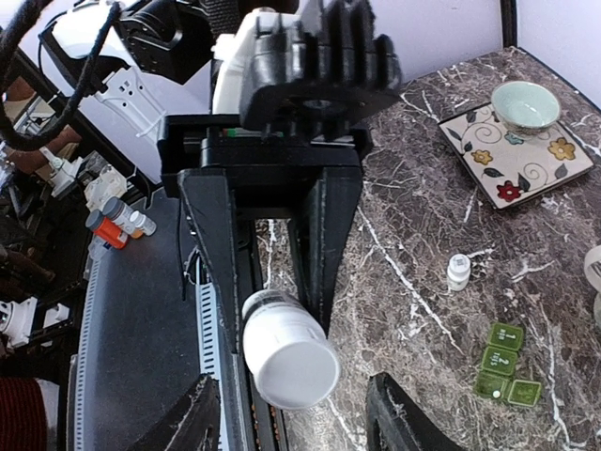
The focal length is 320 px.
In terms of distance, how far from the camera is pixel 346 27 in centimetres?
6.0

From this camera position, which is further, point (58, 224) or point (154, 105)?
point (58, 224)

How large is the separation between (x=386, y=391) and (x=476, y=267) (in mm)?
370

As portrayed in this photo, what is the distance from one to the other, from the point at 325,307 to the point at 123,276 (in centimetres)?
66.0

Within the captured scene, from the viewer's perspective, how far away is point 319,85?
6.2cm

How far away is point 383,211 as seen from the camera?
1.586 feet

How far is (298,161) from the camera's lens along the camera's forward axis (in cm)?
13.6

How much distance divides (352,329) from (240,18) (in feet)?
1.24

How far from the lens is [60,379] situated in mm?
577

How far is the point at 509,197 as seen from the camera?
388 millimetres

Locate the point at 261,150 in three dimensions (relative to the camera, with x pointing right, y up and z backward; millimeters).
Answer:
(-13, 32, -134)

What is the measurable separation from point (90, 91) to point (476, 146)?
23.04 inches

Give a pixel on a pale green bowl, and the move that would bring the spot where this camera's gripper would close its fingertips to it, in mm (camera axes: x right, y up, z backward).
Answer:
(525,102), offset (391, 259, -321)

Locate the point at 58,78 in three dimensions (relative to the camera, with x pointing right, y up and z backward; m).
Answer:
(-0.491, 0.311, -0.506)

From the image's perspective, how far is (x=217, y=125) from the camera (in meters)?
0.13

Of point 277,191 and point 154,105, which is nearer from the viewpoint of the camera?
point 277,191

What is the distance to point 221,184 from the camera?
0.13 meters

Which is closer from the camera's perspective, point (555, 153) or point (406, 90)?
point (555, 153)

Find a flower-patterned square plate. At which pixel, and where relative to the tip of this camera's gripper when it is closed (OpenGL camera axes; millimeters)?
(516, 155), offset (359, 165, -325)
